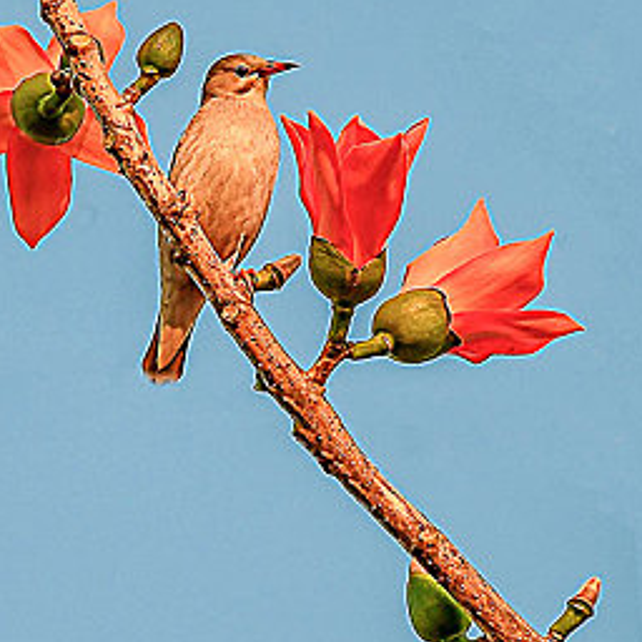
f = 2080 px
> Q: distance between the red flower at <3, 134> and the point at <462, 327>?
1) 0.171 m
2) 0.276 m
2) 0.276 m
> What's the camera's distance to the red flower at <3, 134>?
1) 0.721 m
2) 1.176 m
2) 1.176 m
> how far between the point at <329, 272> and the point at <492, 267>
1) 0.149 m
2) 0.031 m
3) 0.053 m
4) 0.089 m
4) 0.089 m
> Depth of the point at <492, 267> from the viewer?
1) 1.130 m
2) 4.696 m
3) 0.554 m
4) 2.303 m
1) 1.130 m
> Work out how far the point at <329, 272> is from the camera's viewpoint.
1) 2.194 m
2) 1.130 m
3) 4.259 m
2) 1.130 m
